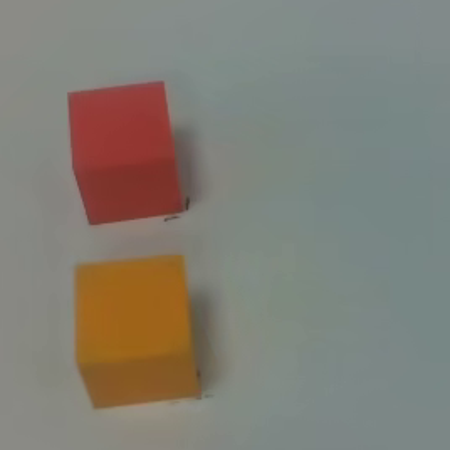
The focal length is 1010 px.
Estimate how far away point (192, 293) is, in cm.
40.8
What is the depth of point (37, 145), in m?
0.45
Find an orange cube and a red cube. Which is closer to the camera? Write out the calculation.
Orange cube: at (135, 328), depth ≈ 35.4 cm
Red cube: at (120, 126), depth ≈ 40.3 cm
Compare the depths: 35.4 < 40.3
Closer: orange cube
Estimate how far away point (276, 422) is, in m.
0.37
